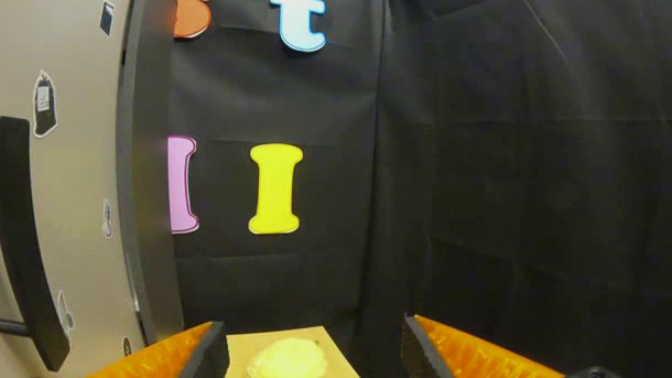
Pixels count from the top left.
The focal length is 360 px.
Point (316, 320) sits 122 cm from the camera.
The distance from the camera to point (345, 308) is 126 cm.
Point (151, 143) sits 50 cm from the camera.
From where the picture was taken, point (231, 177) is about 101 cm away.
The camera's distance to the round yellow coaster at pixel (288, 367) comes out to 62 cm.
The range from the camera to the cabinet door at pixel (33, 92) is 17 cm.
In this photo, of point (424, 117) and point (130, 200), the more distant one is point (424, 117).
